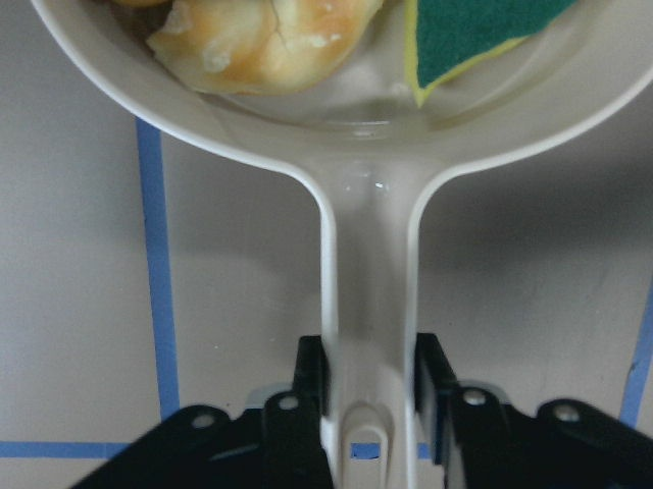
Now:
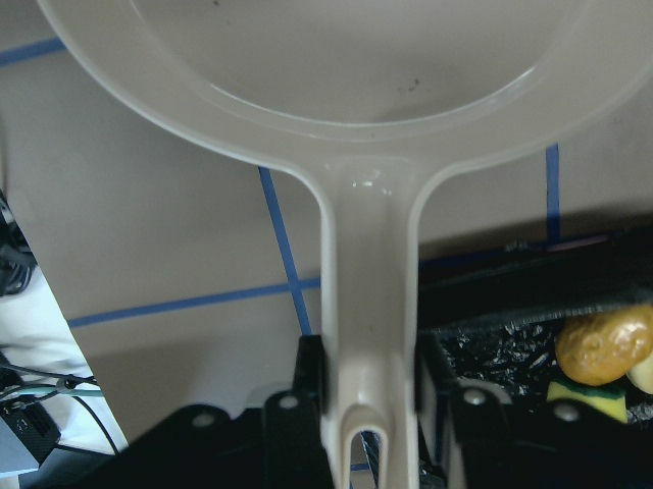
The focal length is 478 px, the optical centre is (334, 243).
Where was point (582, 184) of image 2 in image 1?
out of view
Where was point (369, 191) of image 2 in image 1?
moved
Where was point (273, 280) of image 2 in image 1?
out of view
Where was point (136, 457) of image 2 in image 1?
on the gripper
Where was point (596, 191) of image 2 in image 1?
out of view
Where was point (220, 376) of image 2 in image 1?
out of view
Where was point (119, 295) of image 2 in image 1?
out of view
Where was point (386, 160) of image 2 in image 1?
moved
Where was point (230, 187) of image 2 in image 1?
out of view
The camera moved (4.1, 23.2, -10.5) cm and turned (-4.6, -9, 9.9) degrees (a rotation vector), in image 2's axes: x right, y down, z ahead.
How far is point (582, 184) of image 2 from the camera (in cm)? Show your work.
Match in image 1: out of view, so can't triangulate
Depth by eye ≈ 38.5 cm
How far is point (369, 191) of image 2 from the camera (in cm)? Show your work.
Match in image 1: it moved, so can't triangulate
Depth by eye ≈ 14.9 cm
